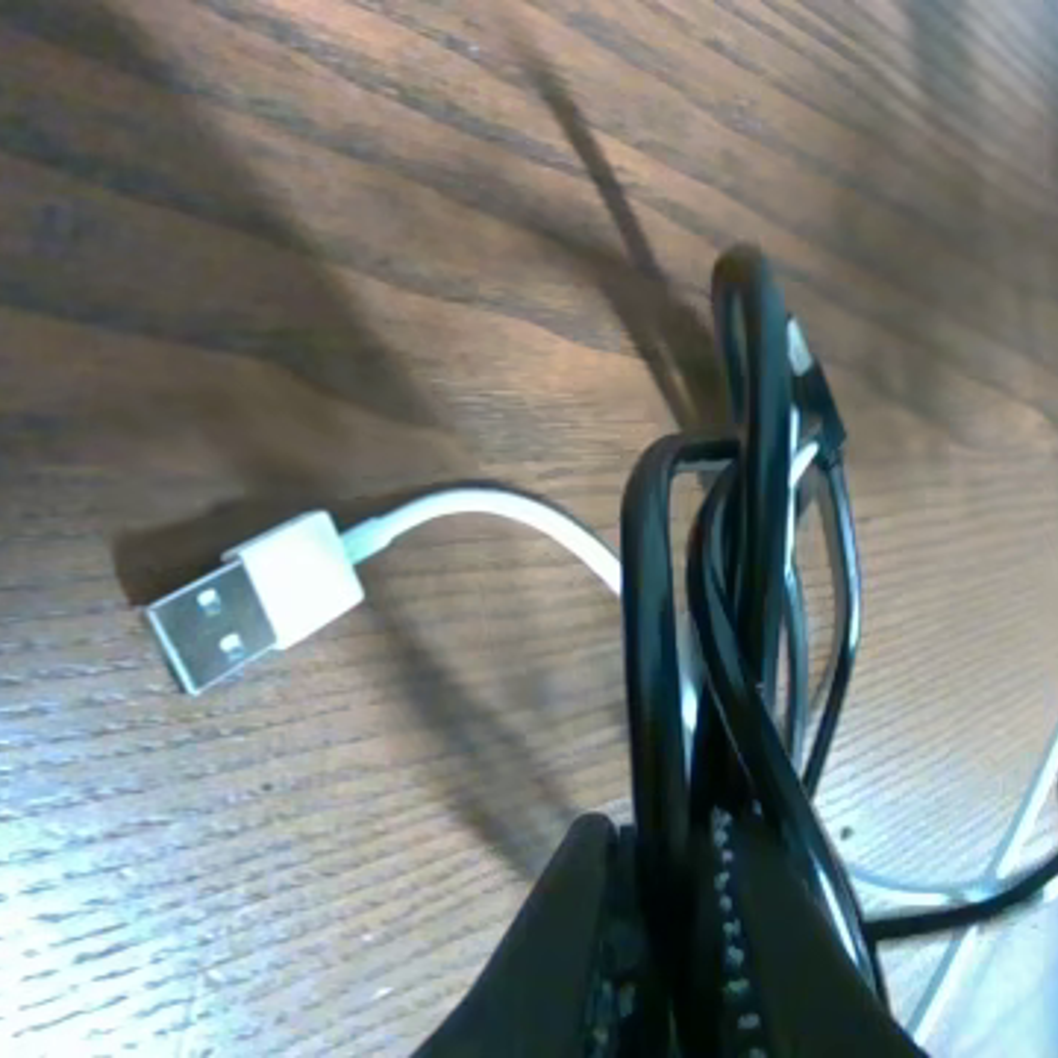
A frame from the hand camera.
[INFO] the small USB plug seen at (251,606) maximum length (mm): 26
